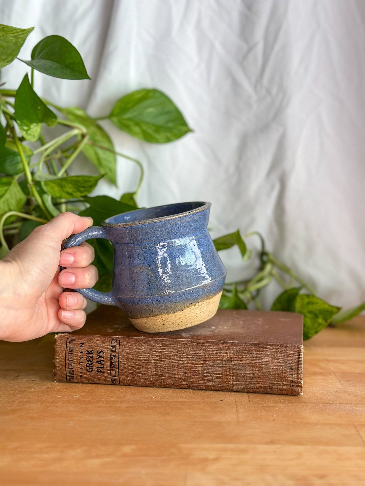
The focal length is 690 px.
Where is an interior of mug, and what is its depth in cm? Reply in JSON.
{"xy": [155, 212], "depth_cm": 65.7}
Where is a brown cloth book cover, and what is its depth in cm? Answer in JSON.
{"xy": [187, 352], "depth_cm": 57.4}
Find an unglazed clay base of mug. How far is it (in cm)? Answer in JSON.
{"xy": [180, 317], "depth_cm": 58.3}
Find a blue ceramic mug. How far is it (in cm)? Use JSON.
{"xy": [161, 266], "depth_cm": 57.3}
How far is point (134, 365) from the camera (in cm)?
58.0
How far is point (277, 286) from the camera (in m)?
0.808
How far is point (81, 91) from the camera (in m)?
0.800
